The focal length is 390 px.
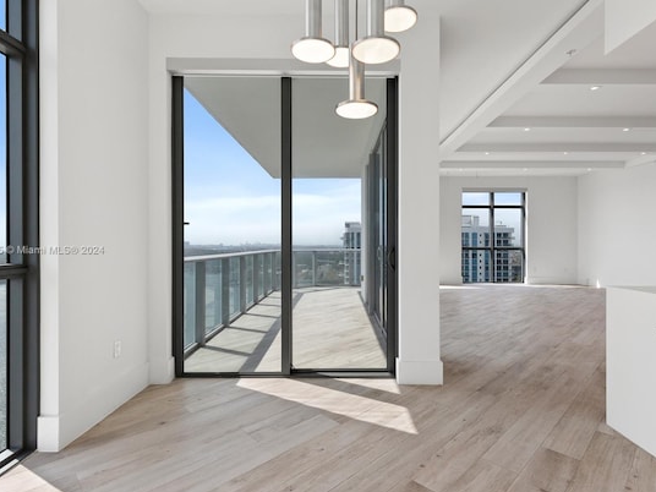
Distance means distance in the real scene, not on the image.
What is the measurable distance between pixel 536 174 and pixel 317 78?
9.16 metres

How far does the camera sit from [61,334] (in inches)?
81.1

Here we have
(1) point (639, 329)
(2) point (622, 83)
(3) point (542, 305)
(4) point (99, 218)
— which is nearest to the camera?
(1) point (639, 329)

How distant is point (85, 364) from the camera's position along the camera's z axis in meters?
2.24

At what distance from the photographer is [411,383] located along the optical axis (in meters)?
2.87

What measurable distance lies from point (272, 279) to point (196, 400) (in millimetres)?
1031

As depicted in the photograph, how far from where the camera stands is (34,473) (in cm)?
183

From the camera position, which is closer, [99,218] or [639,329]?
[639,329]

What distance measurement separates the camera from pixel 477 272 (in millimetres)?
10929

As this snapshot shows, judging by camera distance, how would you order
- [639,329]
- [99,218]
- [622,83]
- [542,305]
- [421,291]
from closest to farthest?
[639,329] < [99,218] < [421,291] < [622,83] < [542,305]

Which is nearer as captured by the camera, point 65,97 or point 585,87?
point 65,97

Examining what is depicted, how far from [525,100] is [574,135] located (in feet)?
7.50

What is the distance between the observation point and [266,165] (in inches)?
123

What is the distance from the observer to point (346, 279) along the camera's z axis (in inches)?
132

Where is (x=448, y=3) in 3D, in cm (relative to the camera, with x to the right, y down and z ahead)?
(86, -173, 280)

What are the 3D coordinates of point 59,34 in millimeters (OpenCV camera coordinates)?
(-1378, -1084, 2076)

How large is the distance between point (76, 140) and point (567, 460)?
119 inches

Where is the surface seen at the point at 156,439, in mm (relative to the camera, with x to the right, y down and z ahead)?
(-915, 1035, 2112)

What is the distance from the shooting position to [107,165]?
2.46 metres

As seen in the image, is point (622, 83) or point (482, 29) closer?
point (482, 29)

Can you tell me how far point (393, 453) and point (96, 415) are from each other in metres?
1.71

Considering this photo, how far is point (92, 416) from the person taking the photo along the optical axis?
7.48 feet

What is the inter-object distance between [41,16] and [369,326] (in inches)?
115
